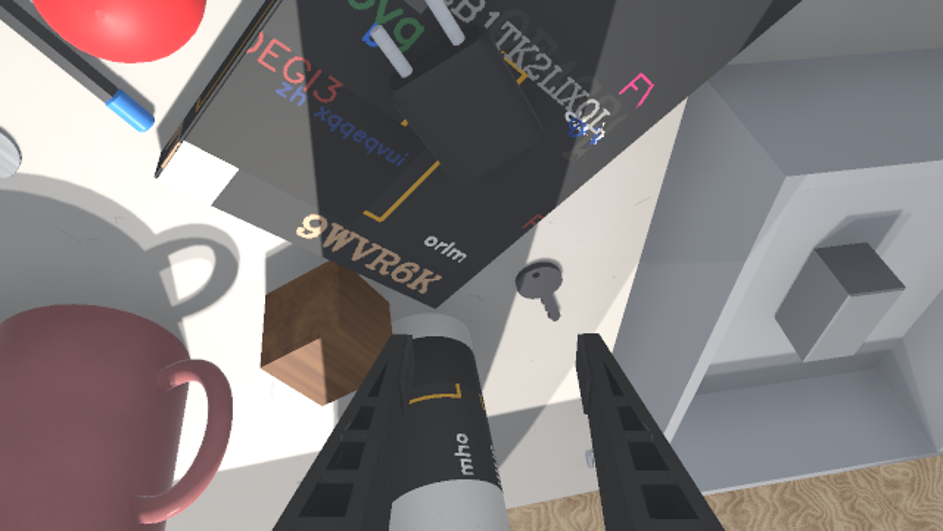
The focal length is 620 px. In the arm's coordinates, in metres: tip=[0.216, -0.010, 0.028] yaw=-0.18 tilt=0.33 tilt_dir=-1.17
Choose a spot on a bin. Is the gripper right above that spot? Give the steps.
Bin: pixel (727, 235)
Where the gripper would land: (437, 110)
Offset right in the image ~ 0.102 m
Offset up in the image ~ -0.055 m
Image right, in the arm's axes = (cos(yaw), sin(yaw)) = (cos(-0.18), sin(-0.18)) = (0.984, -0.179)
Image up, in the arm's axes = (-sin(yaw), cos(yaw)) = (0.179, 0.984)
Move = offset right * image right + offset up * image up = 0.102 * (0.984, -0.179) + (-0.055) * (0.179, 0.984) = (0.091, -0.072) m
Goal = tip + move = (0.216, -0.010) + (0.091, -0.072) = (0.307, -0.082) m
Distance to move = sqrt(0.091**2 + (-0.072)**2) = 0.116 m
Lined up (within 0.02 m)? 0.116 >= 0.02, so no
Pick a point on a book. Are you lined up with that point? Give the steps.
Book: pixel (366, 173)
Where the gripper would land: (437, 110)
Offset right in the image ~ -0.026 m
Offset up in the image ~ -0.033 m
Image right, in the arm's axes = (cos(yaw), sin(yaw)) = (cos(-0.18), sin(-0.18)) = (0.984, -0.179)
Image up, in the arm's axes = (-sin(yaw), cos(yaw)) = (0.179, 0.984)
Move = offset right * image right + offset up * image up = -0.026 * (0.984, -0.179) + (-0.033) * (0.179, 0.984) = (-0.031, -0.028) m
Goal = tip + move = (0.216, -0.010) + (-0.031, -0.028) = (0.185, -0.038) m
Distance to move = sqrt((-0.031)**2 + (-0.028)**2) = 0.042 m
Lined up (within 0.02 m)? 0.042 >= 0.02, so no
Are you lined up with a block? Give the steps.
Block: pixel (837, 301)
Where the gripper would land: (437, 110)
Offset right in the image ~ 0.195 m
Offset up in the image ~ -0.138 m
Image right, in the arm's axes = (cos(yaw), sin(yaw)) = (cos(-0.18), sin(-0.18)) = (0.984, -0.179)
Image up, in the arm's axes = (-sin(yaw), cos(yaw)) = (0.179, 0.984)
Move = offset right * image right + offset up * image up = 0.195 * (0.984, -0.179) + (-0.138) * (0.179, 0.984) = (0.167, -0.171) m
Goal = tip + move = (0.216, -0.010) + (0.167, -0.171) = (0.383, -0.181) m
Distance to move = sqrt(0.167**2 + (-0.171)**2) = 0.239 m
Lined up (within 0.02 m)? 0.239 >= 0.02, so no
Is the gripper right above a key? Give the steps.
Key: pixel (541, 285)
Where the gripper would land: (437, 110)
Offset right in the image ~ 0.047 m
Offset up in the image ~ -0.126 m
Image right, in the arm's axes = (cos(yaw), sin(yaw)) = (cos(-0.18), sin(-0.18)) = (0.984, -0.179)
Image up, in the arm's axes = (-sin(yaw), cos(yaw)) = (0.179, 0.984)
Move = offset right * image right + offset up * image up = 0.047 * (0.984, -0.179) + (-0.126) * (0.179, 0.984) = (0.024, -0.132) m
Goal = tip + move = (0.216, -0.010) + (0.024, -0.132) = (0.240, -0.142) m
Distance to move = sqrt(0.024**2 + (-0.132)**2) = 0.134 m
Lined up (within 0.02 m)? 0.134 >= 0.02, so no
